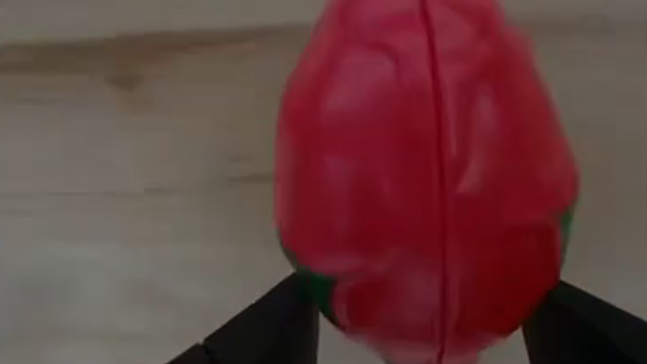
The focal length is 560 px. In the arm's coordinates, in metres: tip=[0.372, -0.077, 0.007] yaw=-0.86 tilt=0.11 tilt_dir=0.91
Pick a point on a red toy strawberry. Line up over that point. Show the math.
Red toy strawberry: at (427, 167)
Spot straight below the gripper: (421, 302)
Error right in the picture ≈ -0.002 m
Error up in the picture ≈ 0.032 m
Picture right, in the arm's axes = (cos(yaw), sin(yaw)) = (cos(-0.86), sin(-0.86)) = (0.652, -0.758)
Picture up, in the arm's axes = (-sin(yaw), cos(yaw)) = (0.758, 0.652)
Move = error right × picture right + error up × picture up = -0.002 × (0.652, -0.758) + 0.032 × (0.758, 0.652) = (0.023, 0.022) m
Goal = tip + move = (0.372, -0.077) + (0.023, 0.022) = (0.395, -0.055) m
Distance to move = √(0.023² + 0.022²) = 0.032 m
Lined up before the move (within 0.02 m)? 0.032 ≥ 0.02, so no
